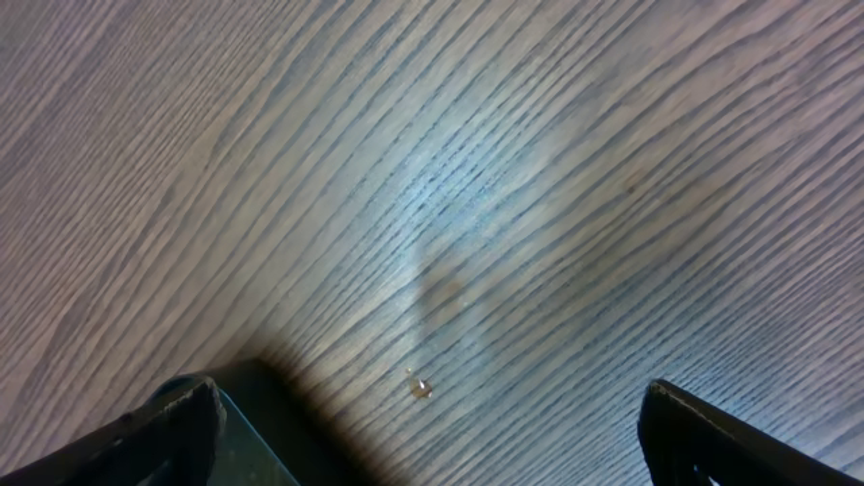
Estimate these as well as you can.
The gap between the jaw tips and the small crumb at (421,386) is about 0.119 meters.
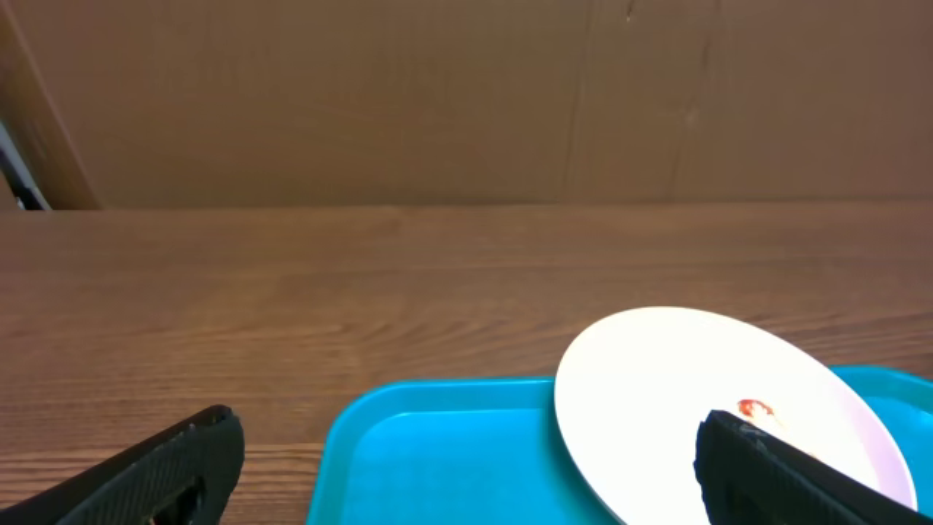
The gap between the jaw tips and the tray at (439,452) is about 0.206 meters.
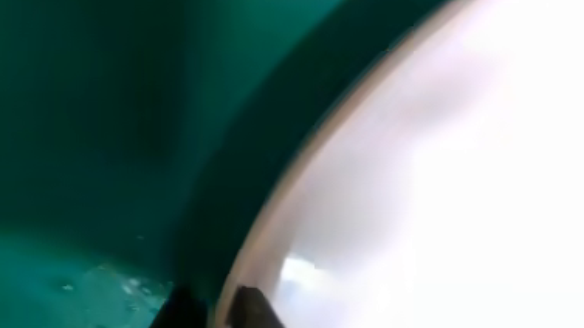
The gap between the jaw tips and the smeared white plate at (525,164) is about 0.065 meters.
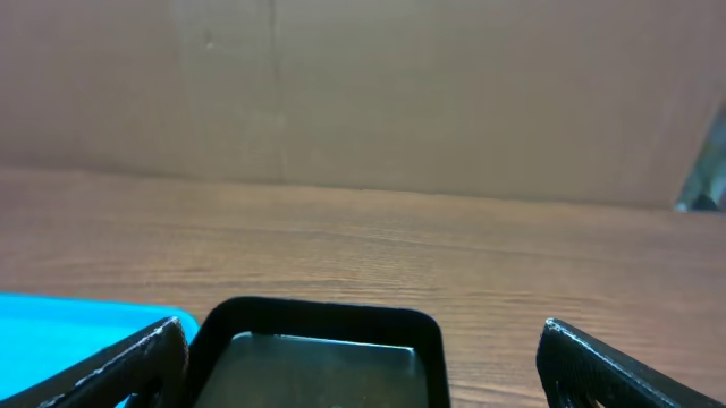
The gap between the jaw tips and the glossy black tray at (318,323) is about 0.235 meters.
